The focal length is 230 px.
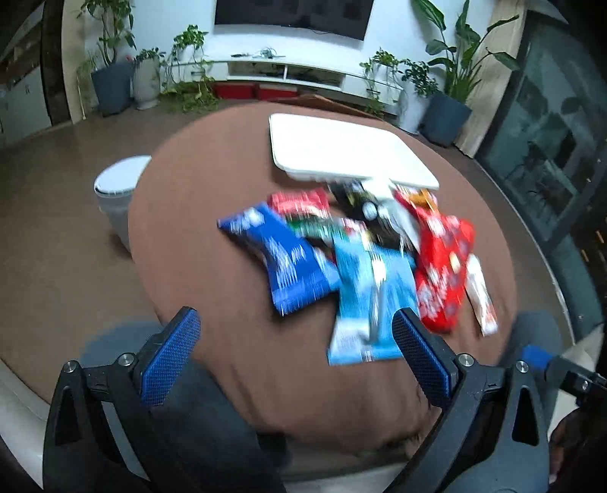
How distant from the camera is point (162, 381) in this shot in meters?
0.062

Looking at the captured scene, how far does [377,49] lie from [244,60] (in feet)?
3.863

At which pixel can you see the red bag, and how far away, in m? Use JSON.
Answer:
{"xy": [442, 269], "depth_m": 0.191}

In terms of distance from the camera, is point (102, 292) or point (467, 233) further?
point (102, 292)

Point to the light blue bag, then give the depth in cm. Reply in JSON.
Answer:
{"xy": [368, 296], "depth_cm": 17.9}

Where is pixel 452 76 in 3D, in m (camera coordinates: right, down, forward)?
(1.421, -1.510, 1.378)

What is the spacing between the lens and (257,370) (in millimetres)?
156

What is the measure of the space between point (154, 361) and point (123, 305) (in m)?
0.802

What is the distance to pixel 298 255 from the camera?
0.644 ft

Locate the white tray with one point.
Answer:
[342,152]

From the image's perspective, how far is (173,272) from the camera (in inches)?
8.03

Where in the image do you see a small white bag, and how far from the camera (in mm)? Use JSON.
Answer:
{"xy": [480, 292], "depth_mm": 224}

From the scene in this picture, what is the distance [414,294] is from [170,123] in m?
1.834

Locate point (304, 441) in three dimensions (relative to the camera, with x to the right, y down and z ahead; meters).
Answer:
(0.006, 0.145, 0.125)

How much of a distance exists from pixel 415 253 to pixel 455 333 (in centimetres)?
10.6

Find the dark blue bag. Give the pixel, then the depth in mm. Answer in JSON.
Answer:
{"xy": [285, 258], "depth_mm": 195}

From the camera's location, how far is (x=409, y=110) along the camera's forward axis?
1735mm

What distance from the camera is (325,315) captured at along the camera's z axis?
19.1cm

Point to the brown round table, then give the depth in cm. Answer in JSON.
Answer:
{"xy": [197, 212], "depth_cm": 25.5}

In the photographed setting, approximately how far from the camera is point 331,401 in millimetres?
144

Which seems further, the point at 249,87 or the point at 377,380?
the point at 249,87

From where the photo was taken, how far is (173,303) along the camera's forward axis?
183mm

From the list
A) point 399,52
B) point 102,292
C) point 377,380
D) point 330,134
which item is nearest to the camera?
point 377,380
